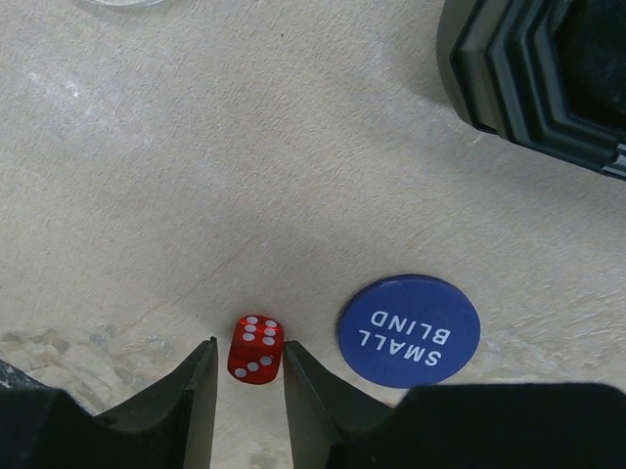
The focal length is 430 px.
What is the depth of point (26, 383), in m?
0.190
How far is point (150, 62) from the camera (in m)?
0.121
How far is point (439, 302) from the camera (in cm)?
14.2
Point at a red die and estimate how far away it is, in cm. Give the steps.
Pixel: (256, 348)
Edge pixels: (249, 383), (264, 316)
Size in the image = sqrt((264 - 249)^2 + (383 - 316)^2) = 69 px
Real size: about 2.4 cm
Distance from the camera = focal length * real size / size in the image = 430 * 2.4 / 69 = 15.0 cm
